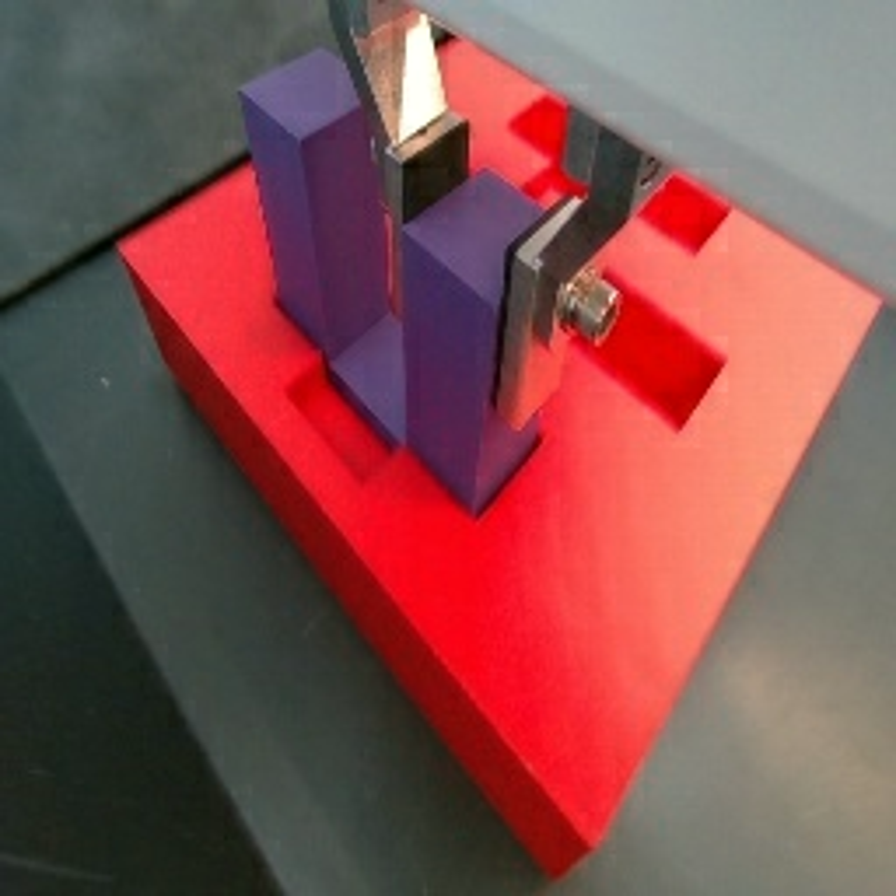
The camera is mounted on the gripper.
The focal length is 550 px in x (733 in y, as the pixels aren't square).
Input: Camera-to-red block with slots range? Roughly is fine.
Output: Relative to the camera, the red block with slots sits at a depth of 148 millimetres.
